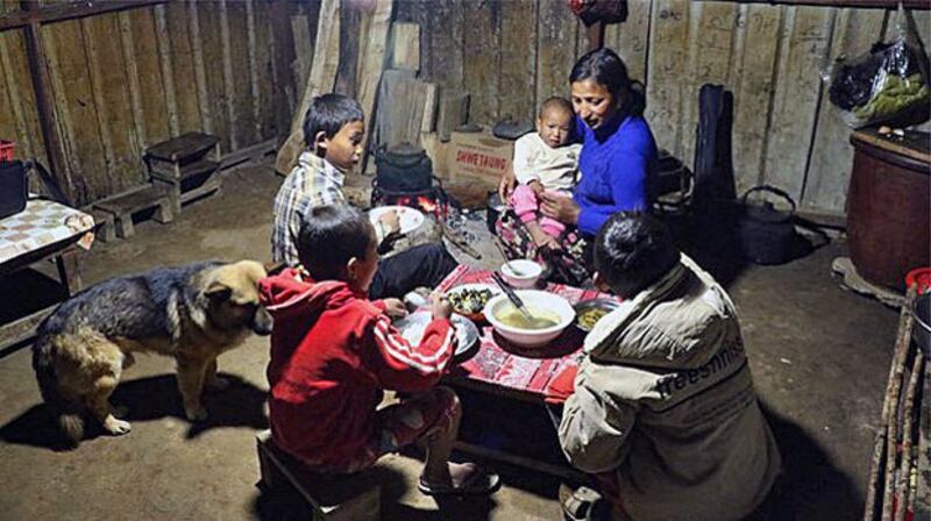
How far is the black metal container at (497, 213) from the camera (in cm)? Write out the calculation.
Opposite edges: (499, 195), (492, 233)
Actual span ≈ 27.4 cm
Span in pixels = √((499 - 492)² + (233 - 195)²) = 39 px
Focal length ≈ 800 px
Distance from the camera = focal length · actual span / span in pixels = 800 · 27.4 / 39 = 562.1 cm
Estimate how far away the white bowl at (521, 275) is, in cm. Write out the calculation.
Opposite edges: (499, 270), (543, 270)
Actual span ≈ 22.4 cm
Span in pixels = 543 - 499 = 44 px
Distance from the camera = focal length · actual span / span in pixels = 800 · 22.4 / 44 = 407.3 cm
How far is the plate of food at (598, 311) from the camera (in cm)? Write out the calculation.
Opposite edges: (578, 328), (613, 298)
Actual span ≈ 21.5 cm
Span in pixels = √((613 - 578)² + (328 - 298)²) = 46 px
Distance from the camera = focal length · actual span / span in pixels = 800 · 21.5 / 46 = 373.9 cm
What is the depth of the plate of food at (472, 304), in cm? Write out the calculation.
Opposite edges: (444, 293), (499, 292)
Actual span ≈ 26.3 cm
Span in pixels = √((499 - 444)² + (293 - 292)²) = 55 px
Distance from the camera = focal length · actual span / span in pixels = 800 · 26.3 / 55 = 382.5 cm
